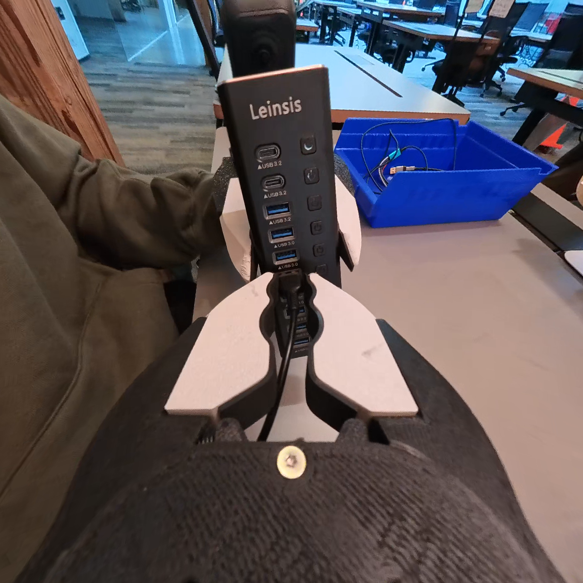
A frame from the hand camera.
Compute the depth of point column 124, row 8 in camera coordinates. Roughly is fine. Reply in plain English.
Point column 124, row 8 appears at a camera distance of 387 cm.

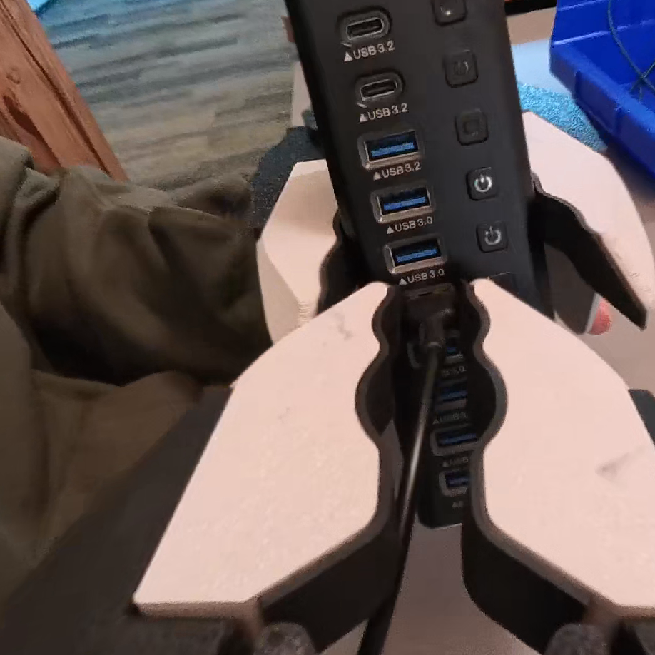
Compute the depth of point column 490, row 442 in camera coordinates. Roughly is fine. Reply in plain English.
Point column 490, row 442 appears at a camera distance of 8 cm.

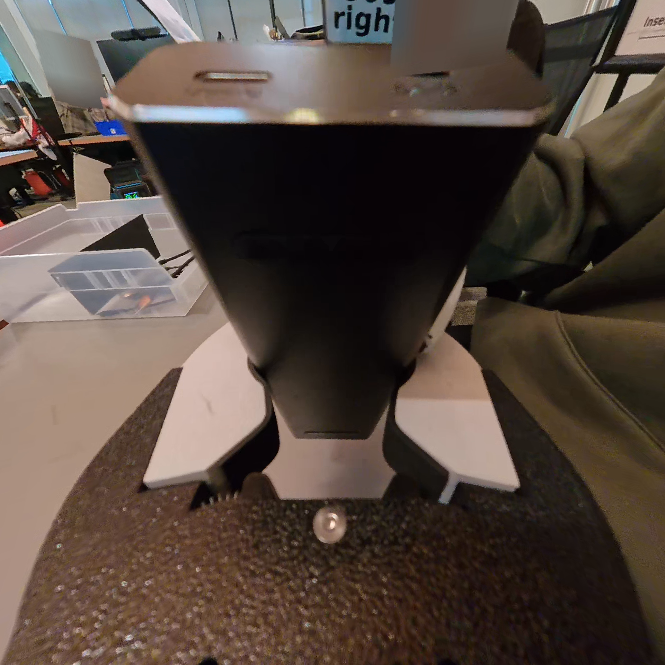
Compute the depth of point column 133, row 312 in camera coordinates. Roughly is fine. Reply in plain English.
Point column 133, row 312 appears at a camera distance of 37 cm.

